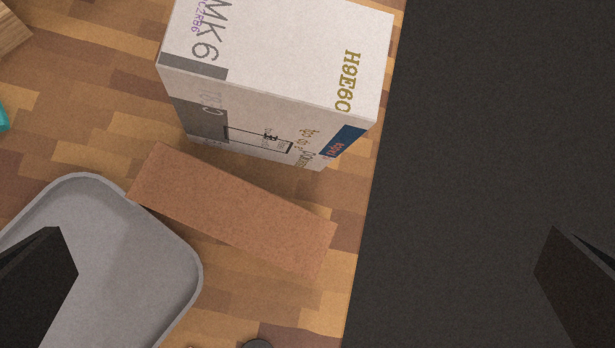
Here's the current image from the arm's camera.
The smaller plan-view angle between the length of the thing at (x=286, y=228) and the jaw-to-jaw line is 24 degrees.
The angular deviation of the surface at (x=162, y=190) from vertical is 90 degrees.
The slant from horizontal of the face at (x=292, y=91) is 0 degrees.
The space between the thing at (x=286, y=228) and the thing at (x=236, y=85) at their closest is 0.013 m.
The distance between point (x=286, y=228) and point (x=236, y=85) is 0.094 m.
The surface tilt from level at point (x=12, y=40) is 90 degrees.
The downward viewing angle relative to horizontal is 76 degrees.
